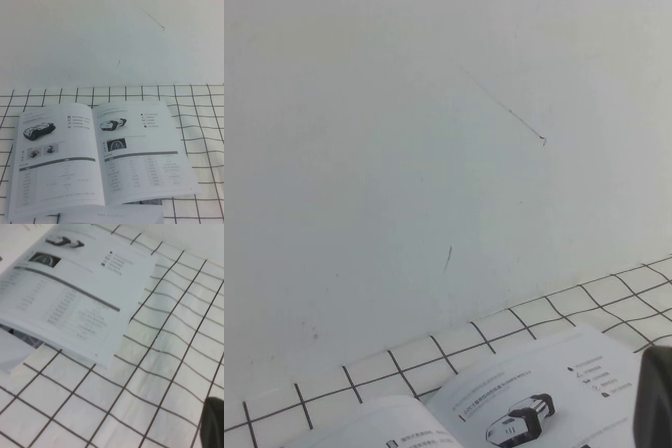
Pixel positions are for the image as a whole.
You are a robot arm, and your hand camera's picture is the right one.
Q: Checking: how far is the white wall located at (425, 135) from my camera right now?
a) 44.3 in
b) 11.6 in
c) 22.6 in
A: c) 22.6 in
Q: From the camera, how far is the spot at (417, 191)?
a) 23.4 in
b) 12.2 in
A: a) 23.4 in
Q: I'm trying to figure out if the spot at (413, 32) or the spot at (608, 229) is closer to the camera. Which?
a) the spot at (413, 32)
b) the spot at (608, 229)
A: a) the spot at (413, 32)
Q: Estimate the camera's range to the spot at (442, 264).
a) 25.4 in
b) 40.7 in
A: a) 25.4 in
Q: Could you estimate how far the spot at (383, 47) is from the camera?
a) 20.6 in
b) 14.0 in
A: a) 20.6 in
